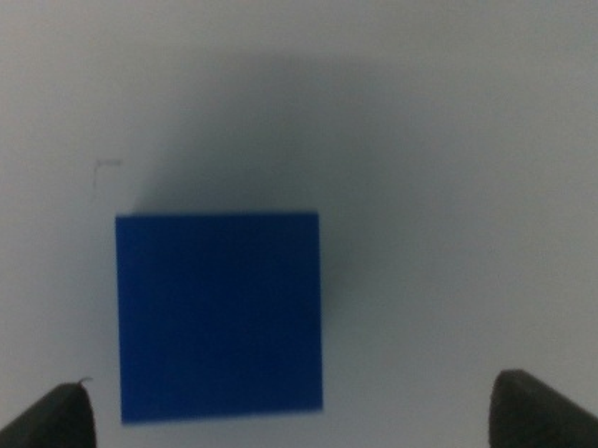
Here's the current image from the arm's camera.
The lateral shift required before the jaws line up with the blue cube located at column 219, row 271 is 0.02 m left.
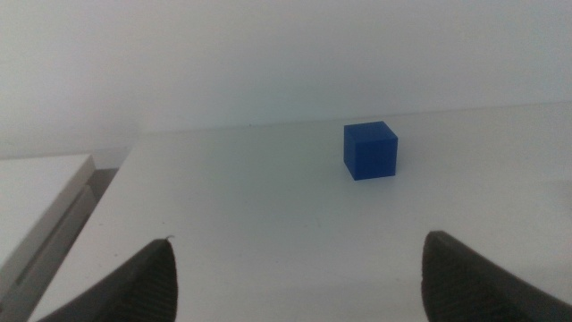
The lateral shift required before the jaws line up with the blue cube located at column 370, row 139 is 0.09 m right.
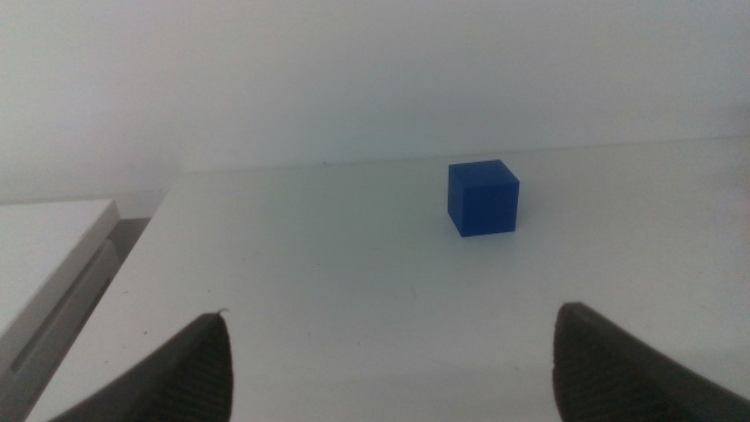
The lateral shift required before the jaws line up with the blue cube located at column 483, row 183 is 0.09 m right.
